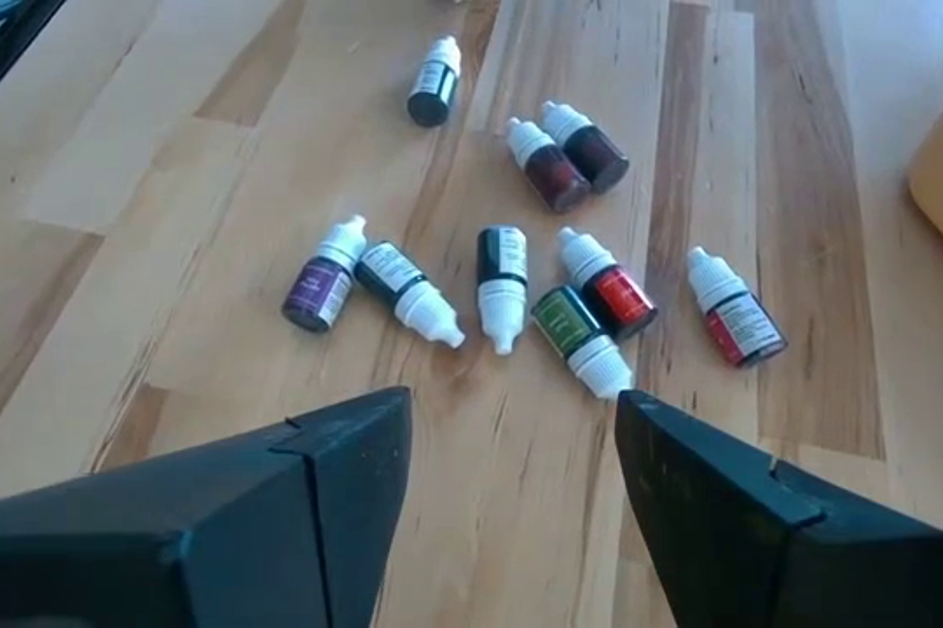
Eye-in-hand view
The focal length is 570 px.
If the dark bottle near (556, 180) and the outlier bottle near (390, 276) swapped places, which way would the dark bottle near (556, 180) have to move across the image, right or left? left
Was the camera aimed too far right to have the white cap near (715, 281) centred? no
If the white cap near (715, 281) rolls and bumps the dark bottle near (556, 180), does the dark bottle near (556, 180) get pushed left or right as the camera sees it? left
